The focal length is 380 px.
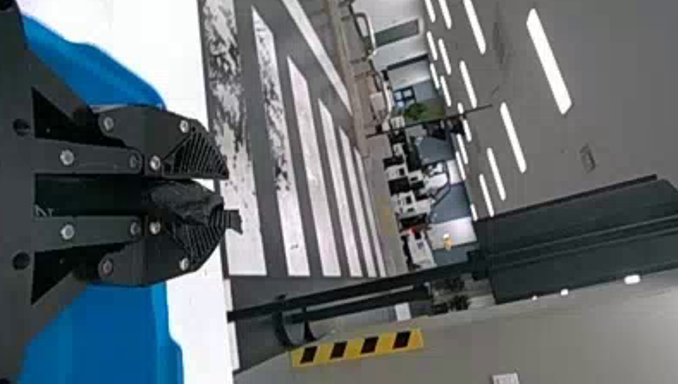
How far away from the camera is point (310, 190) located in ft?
11.191

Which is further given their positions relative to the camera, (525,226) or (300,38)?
(300,38)

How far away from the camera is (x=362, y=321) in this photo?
4.027m

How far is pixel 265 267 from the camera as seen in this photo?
2242 mm

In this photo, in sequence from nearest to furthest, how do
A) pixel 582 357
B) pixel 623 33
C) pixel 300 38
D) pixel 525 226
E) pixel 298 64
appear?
pixel 525 226
pixel 582 357
pixel 623 33
pixel 298 64
pixel 300 38

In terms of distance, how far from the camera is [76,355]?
25.9cm

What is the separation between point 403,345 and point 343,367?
1.225 ft

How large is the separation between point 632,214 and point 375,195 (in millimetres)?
6153

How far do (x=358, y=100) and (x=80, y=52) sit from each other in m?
7.105

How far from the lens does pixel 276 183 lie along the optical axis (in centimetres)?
271.6

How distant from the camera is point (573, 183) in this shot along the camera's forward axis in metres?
4.322

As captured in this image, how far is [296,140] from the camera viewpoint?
11.155 ft

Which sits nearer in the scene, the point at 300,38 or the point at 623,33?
the point at 623,33

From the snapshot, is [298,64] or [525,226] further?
[298,64]

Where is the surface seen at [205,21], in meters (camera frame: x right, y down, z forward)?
(-0.808, -1.034, 2.271)

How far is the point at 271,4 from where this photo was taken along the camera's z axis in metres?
3.715

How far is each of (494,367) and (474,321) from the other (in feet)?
0.805

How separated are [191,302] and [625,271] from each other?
60.68 inches

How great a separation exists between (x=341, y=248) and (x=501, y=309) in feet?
6.660

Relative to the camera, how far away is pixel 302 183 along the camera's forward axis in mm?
3251

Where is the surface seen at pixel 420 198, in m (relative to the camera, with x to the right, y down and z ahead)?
(1.788, 0.150, 8.158)

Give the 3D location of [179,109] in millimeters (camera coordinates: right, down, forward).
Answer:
(-199, -103, 469)

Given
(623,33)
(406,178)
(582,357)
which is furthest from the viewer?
(406,178)
